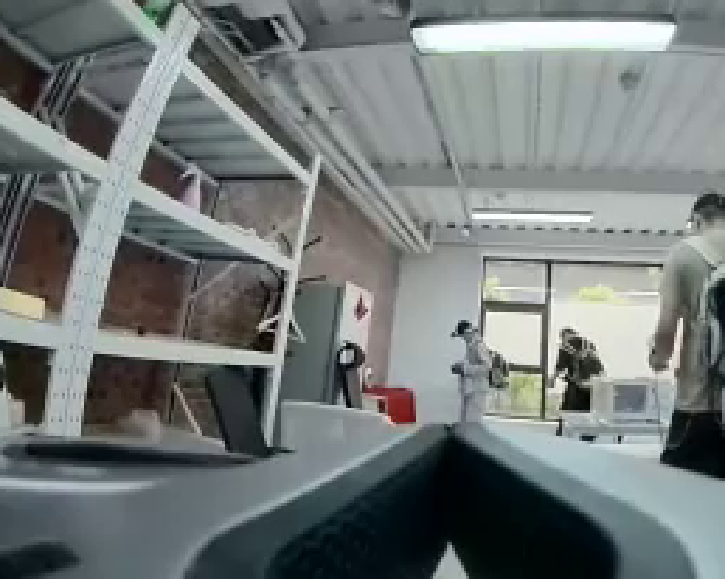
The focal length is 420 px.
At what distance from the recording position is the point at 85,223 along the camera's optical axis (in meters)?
1.024

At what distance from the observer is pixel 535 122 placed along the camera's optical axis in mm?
2824

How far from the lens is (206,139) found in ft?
5.750

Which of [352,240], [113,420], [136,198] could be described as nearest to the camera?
[136,198]

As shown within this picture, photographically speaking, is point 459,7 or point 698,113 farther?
point 698,113

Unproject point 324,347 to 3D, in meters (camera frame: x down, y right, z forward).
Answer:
(0.359, -0.238, 2.698)

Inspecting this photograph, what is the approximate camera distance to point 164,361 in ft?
7.072

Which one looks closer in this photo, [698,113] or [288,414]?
[288,414]

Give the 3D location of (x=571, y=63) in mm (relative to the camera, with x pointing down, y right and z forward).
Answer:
(-1355, 1236, 2111)

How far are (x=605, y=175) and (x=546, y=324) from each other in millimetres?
2234

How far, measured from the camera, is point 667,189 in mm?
3075

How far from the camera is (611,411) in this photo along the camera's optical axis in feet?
6.862

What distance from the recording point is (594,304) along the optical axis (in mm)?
4773

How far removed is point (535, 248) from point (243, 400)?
4.488 m

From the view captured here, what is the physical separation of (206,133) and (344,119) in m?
1.859

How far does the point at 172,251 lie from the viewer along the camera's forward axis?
2088 millimetres

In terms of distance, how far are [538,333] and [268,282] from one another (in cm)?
351.1

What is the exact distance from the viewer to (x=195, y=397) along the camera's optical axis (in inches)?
91.53

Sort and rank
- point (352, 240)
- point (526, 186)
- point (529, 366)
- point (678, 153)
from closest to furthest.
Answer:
point (678, 153), point (526, 186), point (352, 240), point (529, 366)

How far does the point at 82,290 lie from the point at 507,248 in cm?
498.7

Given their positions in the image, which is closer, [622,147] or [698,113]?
[698,113]

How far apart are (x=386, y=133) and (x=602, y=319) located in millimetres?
3495

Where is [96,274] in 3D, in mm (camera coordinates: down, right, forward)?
(-22, -689, 1057)
